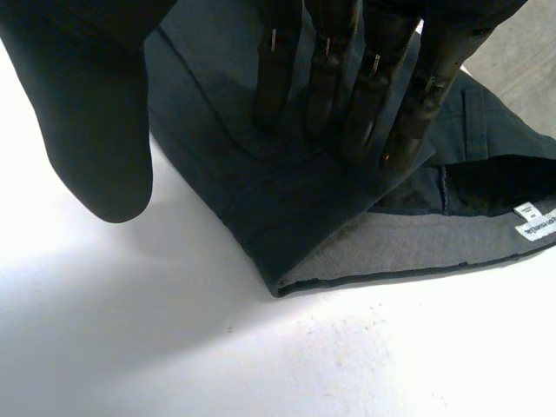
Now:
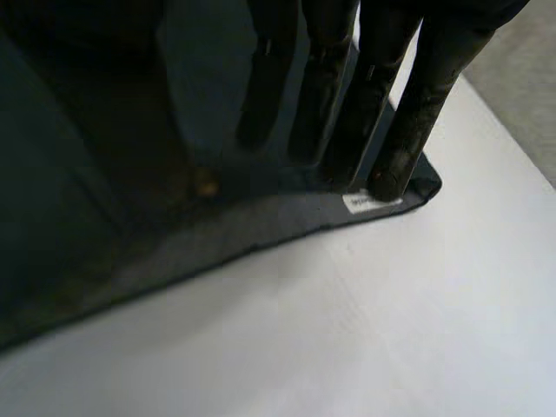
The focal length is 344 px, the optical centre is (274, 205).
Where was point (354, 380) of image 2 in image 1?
[382, 378]
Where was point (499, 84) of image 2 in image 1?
[540, 119]
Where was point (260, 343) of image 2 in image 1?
[263, 301]
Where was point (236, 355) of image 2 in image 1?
[230, 308]
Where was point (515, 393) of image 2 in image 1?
out of view
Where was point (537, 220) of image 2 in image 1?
out of view
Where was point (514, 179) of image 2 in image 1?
out of view
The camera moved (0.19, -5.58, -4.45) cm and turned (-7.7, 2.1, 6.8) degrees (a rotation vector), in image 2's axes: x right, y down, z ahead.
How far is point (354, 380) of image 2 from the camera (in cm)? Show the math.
Same point in image 1: (382, 378)
Lens distortion: small
With the camera's turn undone = (382, 378) rotated by (7.7, -2.1, -6.8) degrees = (379, 310)
Shift in y = 310 − 380 = -70 px
Pixels from centre = 310 − 205 = 105 px
Depth = (focal length × move down − pixels from centre × move ahead) ÷ shift = (344 × (-5.58) − 105 × (-4.45)) ÷ (-70) = (-1919.52 − (-467.25)) ÷ (-70) = -1452.27 ÷ (-70) = 20.7 cm
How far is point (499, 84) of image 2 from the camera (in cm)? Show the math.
Same point in image 1: (540, 119)
Lens distortion: small
With the camera's turn undone = (540, 119) rotated by (7.7, -2.1, -6.8) degrees = (518, 40)
Shift in y = 40 − 84 = -44 px
Pixels from centre = 40 − 205 = -165 px
Depth = (focal length × move down − pixels from centre × move ahead) ÷ shift = (344 × (-5.58) − (-165) × (-4.45)) ÷ (-44) = (-1919.52 − 734.25) ÷ (-44) = -2653.77 ÷ (-44) = 60.3 cm
